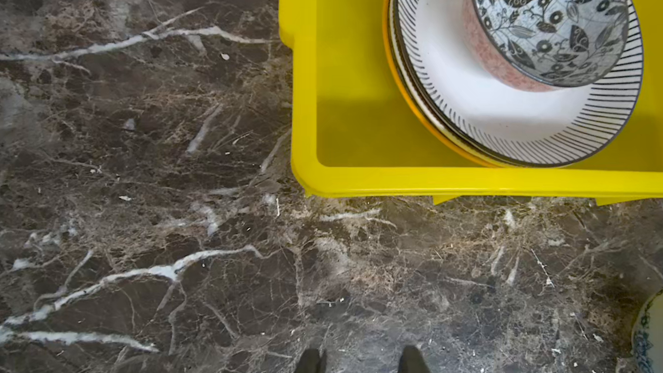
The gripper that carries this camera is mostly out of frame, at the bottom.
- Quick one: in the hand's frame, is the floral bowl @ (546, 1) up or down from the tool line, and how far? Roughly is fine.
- Up by 0.09 meters.
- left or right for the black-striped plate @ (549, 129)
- Right.
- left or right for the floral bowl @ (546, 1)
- Right.
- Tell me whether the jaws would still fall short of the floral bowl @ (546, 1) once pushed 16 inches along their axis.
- No.
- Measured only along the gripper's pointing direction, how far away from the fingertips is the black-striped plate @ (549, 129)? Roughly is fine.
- 0.19 meters.
